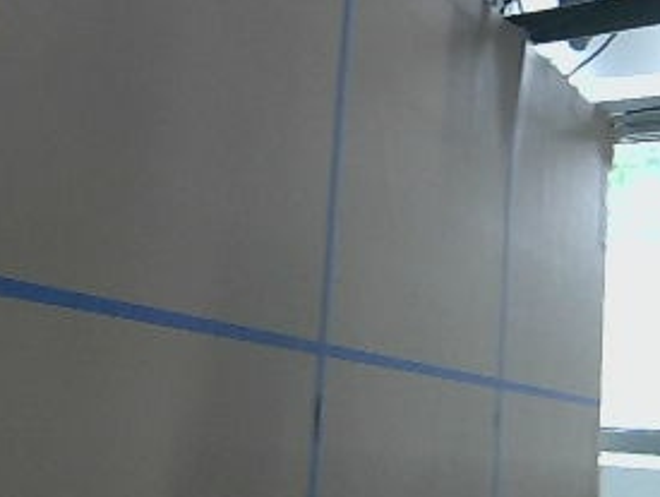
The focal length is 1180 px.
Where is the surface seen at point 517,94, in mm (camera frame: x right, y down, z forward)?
(200, -164, 1262)

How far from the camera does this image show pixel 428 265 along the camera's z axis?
3.448 ft

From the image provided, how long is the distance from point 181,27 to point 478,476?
22.63 inches

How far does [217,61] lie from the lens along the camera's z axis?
77.8 cm

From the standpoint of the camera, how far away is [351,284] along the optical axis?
3.055 feet

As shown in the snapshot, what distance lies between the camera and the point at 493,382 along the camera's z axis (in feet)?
3.825

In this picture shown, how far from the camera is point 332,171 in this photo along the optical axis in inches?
35.85

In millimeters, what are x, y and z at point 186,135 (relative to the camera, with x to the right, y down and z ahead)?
(-91, -72, 746)

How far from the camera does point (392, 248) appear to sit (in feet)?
3.262

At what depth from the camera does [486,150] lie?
1.180 m

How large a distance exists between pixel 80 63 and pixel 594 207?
3.090ft

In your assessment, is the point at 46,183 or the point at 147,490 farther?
the point at 147,490

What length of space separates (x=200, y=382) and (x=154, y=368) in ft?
0.156

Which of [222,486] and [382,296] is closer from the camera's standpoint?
[222,486]

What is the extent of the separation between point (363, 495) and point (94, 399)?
1.105ft

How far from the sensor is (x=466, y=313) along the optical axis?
3.687 ft

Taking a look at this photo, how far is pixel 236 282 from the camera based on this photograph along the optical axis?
2.593 feet

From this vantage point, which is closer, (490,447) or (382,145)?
(382,145)

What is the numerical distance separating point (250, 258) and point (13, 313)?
0.746ft

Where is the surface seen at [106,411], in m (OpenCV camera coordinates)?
(-0.128, 0.094, 0.673)

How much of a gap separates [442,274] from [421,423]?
0.460 feet

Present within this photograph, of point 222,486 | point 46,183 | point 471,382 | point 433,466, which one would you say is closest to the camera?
point 46,183

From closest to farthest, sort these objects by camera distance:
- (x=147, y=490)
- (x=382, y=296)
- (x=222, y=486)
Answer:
(x=147, y=490), (x=222, y=486), (x=382, y=296)
